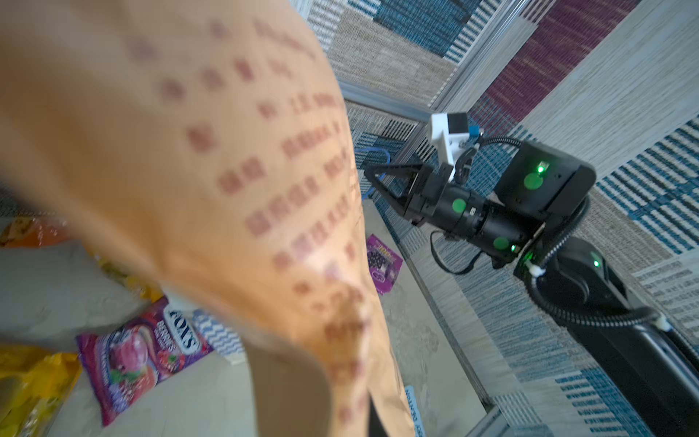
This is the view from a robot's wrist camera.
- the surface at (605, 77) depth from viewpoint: 48.5 cm.
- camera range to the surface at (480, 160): 69.3 cm.
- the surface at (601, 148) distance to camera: 49.3 cm.
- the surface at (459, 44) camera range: 64.7 cm.
